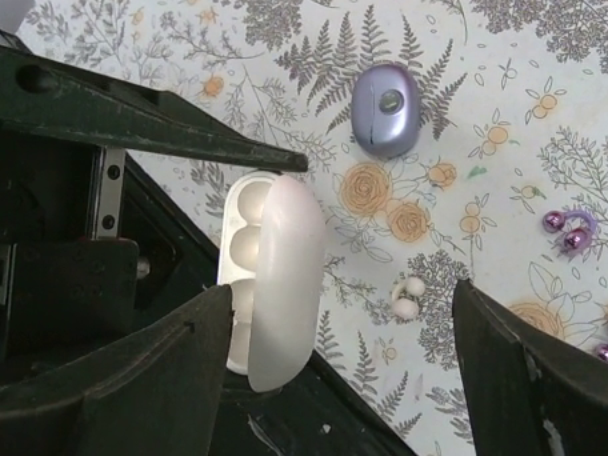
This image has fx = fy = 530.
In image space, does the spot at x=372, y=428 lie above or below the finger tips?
Below.
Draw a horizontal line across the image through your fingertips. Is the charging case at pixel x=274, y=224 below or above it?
Above.
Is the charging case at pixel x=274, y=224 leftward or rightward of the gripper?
Left.
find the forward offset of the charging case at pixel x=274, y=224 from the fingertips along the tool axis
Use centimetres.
1.7cm.
